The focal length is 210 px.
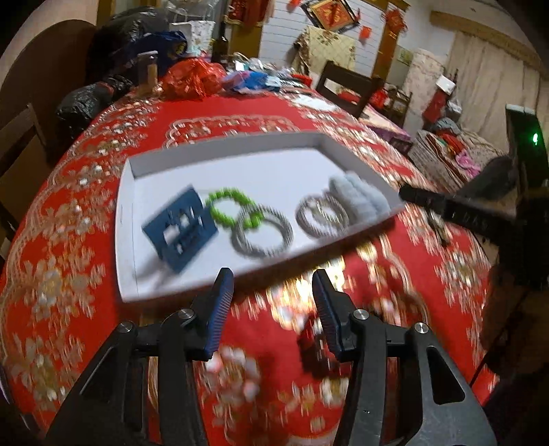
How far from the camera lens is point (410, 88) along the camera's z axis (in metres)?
2.35

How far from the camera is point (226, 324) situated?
155mm

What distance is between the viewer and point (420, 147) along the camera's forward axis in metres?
2.14

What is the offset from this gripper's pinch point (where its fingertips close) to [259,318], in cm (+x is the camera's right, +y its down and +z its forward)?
(-1.0, 4.3, 3.2)

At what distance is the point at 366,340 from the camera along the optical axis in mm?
61

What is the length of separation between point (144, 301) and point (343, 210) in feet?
0.77

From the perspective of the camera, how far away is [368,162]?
382mm

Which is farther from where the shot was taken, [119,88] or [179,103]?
[119,88]

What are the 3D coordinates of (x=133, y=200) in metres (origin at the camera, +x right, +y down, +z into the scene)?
(-0.176, -0.031, 0.228)

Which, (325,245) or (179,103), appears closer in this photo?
(325,245)

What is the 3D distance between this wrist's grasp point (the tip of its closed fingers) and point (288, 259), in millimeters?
49

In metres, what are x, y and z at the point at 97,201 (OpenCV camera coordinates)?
(-0.241, -0.032, 0.219)

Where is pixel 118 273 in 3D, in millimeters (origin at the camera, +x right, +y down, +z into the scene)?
(-119, 39, 131)

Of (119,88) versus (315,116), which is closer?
(315,116)

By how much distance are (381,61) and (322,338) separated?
3.78 meters

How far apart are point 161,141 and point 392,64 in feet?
12.49

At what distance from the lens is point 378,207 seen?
0.23 metres

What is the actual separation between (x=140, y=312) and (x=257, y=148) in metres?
0.28

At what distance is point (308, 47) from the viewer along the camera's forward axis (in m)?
1.94

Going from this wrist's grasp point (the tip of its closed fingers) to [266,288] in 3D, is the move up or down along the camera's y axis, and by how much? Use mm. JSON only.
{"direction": "down", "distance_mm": 22}

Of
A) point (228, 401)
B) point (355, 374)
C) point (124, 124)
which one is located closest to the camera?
point (355, 374)

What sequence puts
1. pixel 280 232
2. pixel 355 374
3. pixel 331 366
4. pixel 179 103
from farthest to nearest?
pixel 179 103
pixel 280 232
pixel 331 366
pixel 355 374

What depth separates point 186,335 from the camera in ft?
0.22

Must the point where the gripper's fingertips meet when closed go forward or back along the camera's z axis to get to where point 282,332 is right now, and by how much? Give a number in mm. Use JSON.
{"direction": "forward", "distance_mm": 26}

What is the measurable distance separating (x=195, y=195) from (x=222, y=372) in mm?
152

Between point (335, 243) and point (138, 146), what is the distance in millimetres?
374

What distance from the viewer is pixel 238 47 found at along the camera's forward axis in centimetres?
188.5
